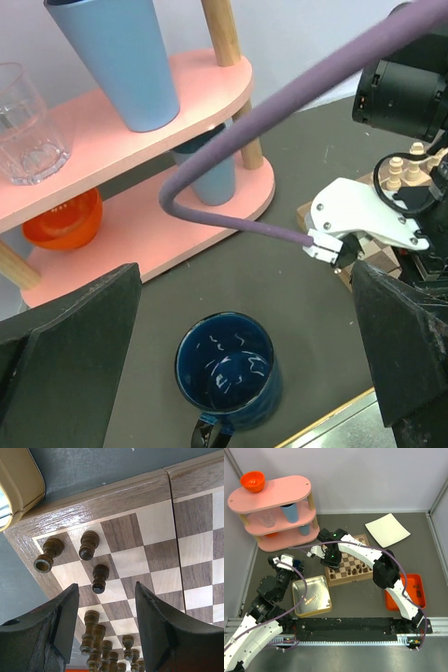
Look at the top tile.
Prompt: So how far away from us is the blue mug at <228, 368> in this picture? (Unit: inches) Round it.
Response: Looks like 15 in.

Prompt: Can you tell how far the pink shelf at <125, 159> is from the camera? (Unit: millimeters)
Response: Estimated at 363 mm.

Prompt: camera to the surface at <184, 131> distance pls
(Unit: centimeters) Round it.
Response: Roughly 37 cm from the viewpoint.

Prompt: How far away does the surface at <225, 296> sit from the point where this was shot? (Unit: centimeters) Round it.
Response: It's roughly 45 cm from the lens.

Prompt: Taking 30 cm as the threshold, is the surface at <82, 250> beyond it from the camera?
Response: yes

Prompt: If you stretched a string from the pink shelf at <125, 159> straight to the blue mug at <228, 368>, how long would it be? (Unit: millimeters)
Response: 238 mm or so.

